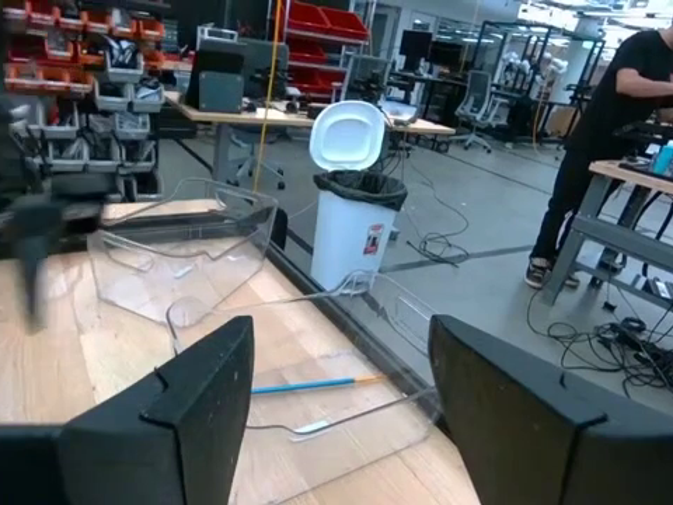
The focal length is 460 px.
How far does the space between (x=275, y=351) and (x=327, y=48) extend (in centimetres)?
523.4

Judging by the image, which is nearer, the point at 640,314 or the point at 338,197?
the point at 338,197

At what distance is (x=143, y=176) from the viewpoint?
2.325 meters

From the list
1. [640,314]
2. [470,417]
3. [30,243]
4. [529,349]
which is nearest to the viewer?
[470,417]

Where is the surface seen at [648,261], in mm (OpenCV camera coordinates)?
(1471, 44, 2267)

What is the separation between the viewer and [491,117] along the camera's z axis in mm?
5992

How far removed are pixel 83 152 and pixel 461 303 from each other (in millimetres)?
2086

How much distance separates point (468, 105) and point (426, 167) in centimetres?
119.5

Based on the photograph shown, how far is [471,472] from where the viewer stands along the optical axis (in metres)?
0.088

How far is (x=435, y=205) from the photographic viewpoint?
4107 mm

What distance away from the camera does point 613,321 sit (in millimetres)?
2572

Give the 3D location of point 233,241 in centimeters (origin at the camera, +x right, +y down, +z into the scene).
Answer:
(-18.1, -1.8, 78.1)

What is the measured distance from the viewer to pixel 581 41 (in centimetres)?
561.3

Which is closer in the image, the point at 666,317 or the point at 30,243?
the point at 30,243

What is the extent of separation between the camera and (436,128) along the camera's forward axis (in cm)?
306.0

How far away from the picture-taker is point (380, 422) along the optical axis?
465 mm

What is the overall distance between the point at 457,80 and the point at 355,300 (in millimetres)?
5602

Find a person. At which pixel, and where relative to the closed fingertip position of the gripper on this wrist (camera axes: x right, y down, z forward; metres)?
(612, 107), offset (1.388, -0.755, 2.302)

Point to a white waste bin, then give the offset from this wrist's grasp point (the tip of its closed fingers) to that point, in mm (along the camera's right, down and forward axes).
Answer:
(347, 190), offset (43, -308, 2009)

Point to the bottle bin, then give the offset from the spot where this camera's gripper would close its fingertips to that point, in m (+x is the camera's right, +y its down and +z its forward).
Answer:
(335, 407), offset (-0.002, 0.142, 0.363)
